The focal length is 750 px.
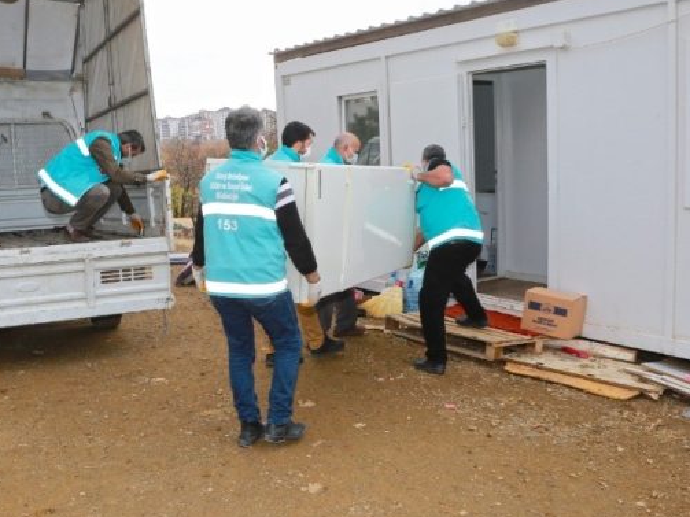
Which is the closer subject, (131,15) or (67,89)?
(131,15)

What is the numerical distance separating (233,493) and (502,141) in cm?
569

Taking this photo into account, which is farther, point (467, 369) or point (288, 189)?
point (467, 369)

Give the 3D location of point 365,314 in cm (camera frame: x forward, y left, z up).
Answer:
(785, -21, -58)

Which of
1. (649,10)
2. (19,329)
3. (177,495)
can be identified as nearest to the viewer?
(177,495)

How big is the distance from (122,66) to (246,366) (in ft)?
13.2

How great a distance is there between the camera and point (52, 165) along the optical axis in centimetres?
634

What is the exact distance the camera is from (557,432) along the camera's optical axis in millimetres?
4714

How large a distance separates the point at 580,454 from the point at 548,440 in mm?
236

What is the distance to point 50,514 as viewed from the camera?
353cm

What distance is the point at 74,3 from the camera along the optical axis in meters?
7.92

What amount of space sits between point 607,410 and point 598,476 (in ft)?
3.64

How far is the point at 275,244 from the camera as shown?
4.06 meters

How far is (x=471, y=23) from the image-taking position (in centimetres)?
685

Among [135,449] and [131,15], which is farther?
[131,15]

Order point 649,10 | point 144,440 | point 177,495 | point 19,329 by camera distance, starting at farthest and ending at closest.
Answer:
point 19,329
point 649,10
point 144,440
point 177,495

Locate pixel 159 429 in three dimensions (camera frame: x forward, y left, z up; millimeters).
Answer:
(4681, 1166, -1079)

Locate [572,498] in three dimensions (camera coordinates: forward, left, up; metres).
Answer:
(3.82, -1.12, -1.18)

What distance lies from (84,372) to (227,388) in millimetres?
1308

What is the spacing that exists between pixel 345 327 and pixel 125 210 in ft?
7.38

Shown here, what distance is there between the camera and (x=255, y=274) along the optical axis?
13.2 feet

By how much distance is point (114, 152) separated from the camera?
6.24 meters

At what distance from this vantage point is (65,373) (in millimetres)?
5909
